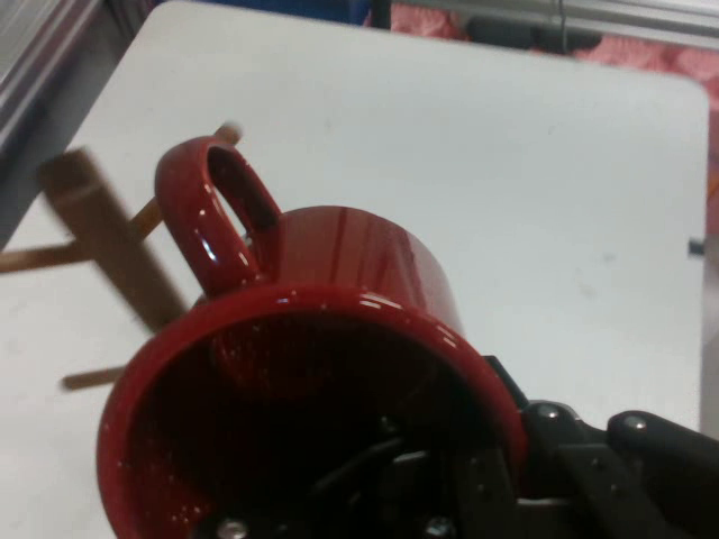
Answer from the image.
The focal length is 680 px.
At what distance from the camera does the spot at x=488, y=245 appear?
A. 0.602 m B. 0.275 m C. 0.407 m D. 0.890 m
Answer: A. 0.602 m
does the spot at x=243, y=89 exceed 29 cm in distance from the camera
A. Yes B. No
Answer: A. Yes
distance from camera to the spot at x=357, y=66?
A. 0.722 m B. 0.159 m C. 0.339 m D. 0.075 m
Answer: A. 0.722 m
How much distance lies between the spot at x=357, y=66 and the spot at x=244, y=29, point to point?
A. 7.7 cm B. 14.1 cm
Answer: B. 14.1 cm
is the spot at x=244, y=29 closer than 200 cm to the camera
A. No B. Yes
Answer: B. Yes
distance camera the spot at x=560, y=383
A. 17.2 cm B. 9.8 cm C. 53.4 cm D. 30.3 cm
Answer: C. 53.4 cm
